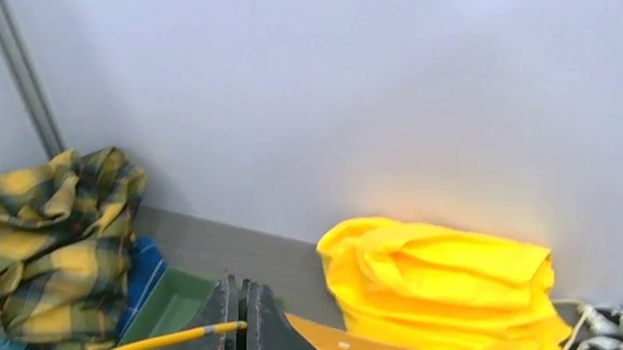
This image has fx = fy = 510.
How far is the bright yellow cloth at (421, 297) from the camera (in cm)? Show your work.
Real size: about 29.2 cm
Endpoints: (327, 284), (559, 316)
Size in pixels = sqrt((559 - 327)^2 + (316 - 284)^2) = 234 px
Distance from the camera = focal length * real size / size in pixels = 510 * 29.2 / 234 = 63.6 cm
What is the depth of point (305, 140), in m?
0.697
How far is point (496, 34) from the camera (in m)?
0.516
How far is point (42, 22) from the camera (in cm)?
72.3
